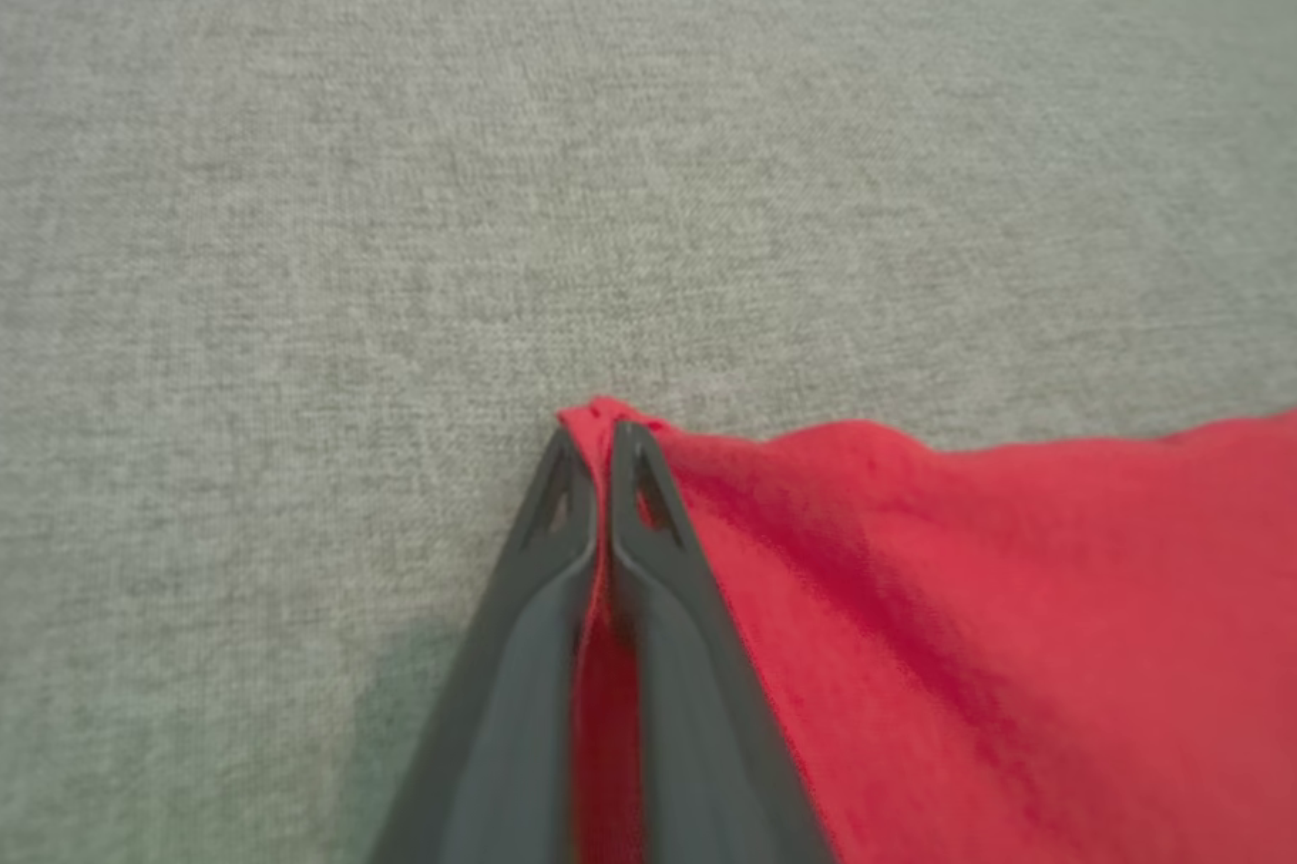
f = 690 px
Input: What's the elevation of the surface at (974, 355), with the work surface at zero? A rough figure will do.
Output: 0 inches
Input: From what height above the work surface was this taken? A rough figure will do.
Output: 3 inches
